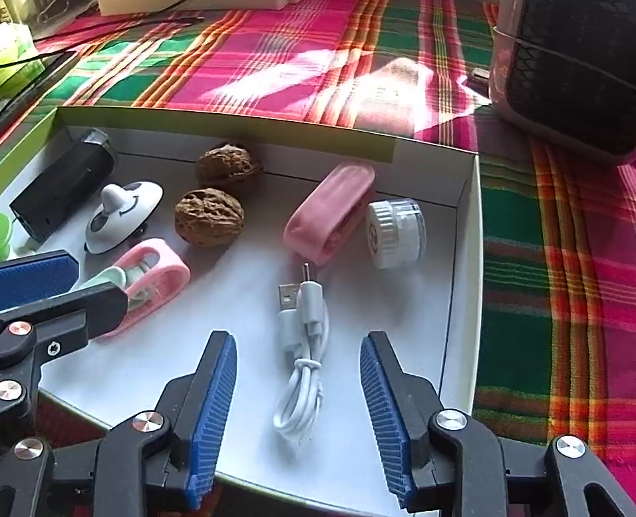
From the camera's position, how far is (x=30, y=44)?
303mm

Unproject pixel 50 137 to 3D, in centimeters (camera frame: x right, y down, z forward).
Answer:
(-16.1, -7.2, 20.2)

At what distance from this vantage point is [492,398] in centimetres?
13.8

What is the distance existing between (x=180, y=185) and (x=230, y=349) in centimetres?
11.9

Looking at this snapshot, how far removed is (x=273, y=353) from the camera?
151mm

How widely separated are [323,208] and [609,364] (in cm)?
14.4

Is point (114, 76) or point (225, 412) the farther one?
point (114, 76)

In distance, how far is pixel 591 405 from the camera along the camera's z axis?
13.3 cm

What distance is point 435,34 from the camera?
12.84 inches

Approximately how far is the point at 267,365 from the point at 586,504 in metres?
0.117

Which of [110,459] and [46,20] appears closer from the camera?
[110,459]

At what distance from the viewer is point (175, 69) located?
284 mm

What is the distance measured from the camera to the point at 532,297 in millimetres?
163

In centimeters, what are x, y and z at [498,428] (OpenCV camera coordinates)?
(6.7, 6.3, 13.1)

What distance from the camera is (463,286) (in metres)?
0.151

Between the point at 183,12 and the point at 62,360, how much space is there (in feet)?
1.276

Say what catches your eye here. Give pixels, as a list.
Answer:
- coiled white USB cable (298,403)

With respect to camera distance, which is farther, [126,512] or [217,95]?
[217,95]
